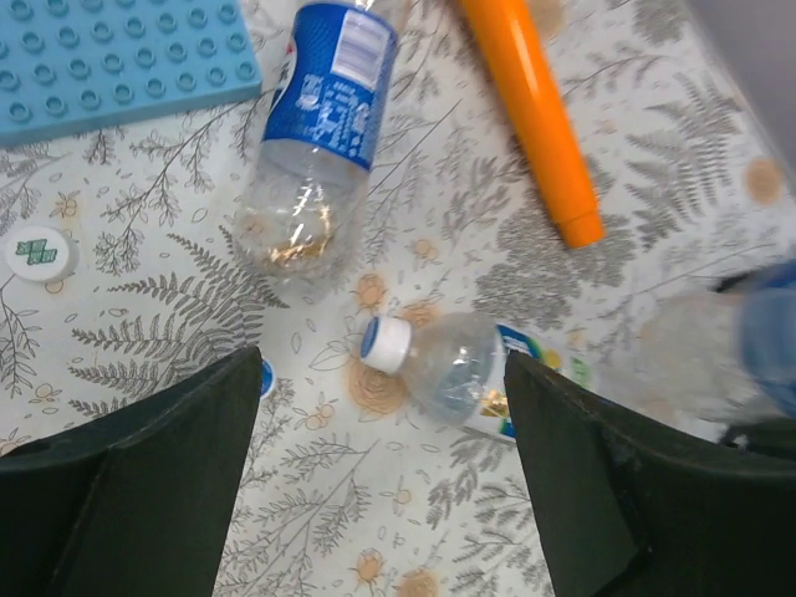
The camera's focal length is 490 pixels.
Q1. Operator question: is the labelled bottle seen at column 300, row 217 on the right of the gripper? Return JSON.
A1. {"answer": false}

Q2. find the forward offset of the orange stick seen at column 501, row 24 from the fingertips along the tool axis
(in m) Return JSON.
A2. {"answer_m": 0.243}

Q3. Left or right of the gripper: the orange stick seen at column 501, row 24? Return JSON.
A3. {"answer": "right"}

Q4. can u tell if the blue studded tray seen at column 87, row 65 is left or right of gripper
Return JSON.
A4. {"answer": "left"}

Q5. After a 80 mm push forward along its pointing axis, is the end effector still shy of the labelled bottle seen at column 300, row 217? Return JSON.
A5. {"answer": true}

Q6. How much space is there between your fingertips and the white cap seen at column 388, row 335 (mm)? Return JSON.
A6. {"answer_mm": 111}

